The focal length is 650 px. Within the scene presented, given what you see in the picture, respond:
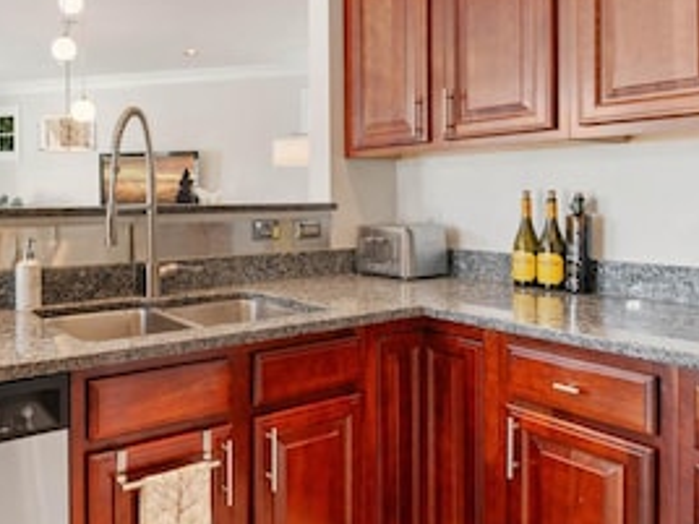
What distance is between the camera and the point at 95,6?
4.50 meters

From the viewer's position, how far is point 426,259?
8.19 ft

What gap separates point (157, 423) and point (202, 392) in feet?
0.42

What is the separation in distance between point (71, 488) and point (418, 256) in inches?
60.2

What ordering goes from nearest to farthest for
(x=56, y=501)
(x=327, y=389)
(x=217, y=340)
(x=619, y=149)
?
(x=56, y=501) → (x=217, y=340) → (x=327, y=389) → (x=619, y=149)

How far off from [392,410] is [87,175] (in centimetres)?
616

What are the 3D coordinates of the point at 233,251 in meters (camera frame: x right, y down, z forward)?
(-0.41, -0.04, 2.22)

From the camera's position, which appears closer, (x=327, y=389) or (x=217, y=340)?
(x=217, y=340)

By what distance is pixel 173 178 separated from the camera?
7.13 meters

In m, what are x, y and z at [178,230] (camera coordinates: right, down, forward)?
(-0.57, -0.10, 2.07)

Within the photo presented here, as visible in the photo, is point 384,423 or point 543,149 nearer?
point 384,423

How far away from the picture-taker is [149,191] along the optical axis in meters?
1.83

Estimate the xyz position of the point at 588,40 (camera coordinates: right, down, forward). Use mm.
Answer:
(598, -599, 1939)

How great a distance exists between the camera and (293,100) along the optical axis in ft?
22.8

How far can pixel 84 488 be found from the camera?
4.12ft

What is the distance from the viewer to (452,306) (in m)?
1.95

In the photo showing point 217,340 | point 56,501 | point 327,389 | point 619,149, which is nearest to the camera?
point 56,501

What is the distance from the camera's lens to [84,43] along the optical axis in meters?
5.48

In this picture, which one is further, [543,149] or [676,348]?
[543,149]

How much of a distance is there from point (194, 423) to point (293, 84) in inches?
235

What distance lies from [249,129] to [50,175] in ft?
8.05

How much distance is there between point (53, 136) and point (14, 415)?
1890 mm

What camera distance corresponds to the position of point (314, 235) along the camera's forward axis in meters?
2.48
